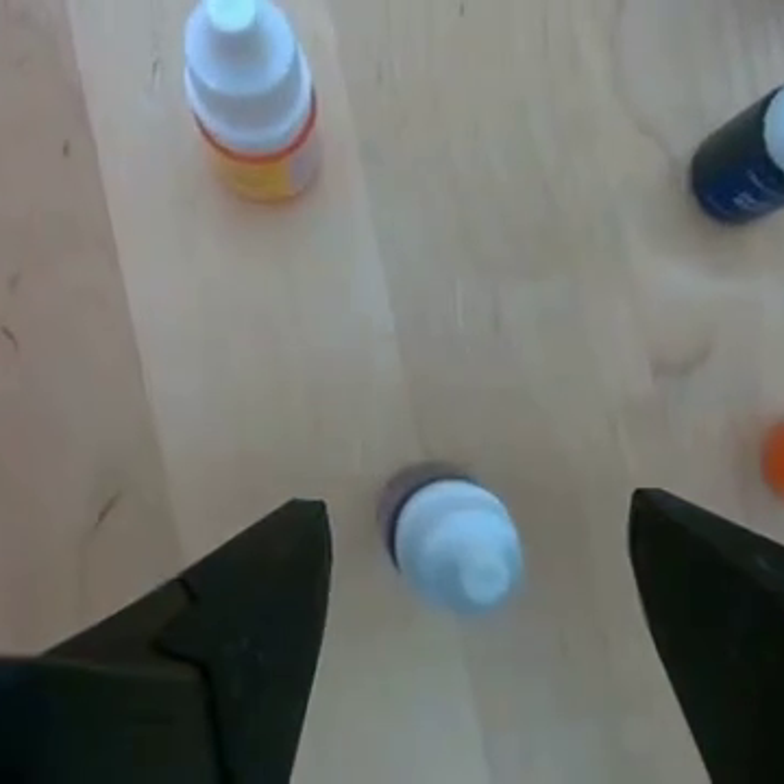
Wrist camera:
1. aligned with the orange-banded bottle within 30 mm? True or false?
false
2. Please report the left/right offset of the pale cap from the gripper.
5 mm left
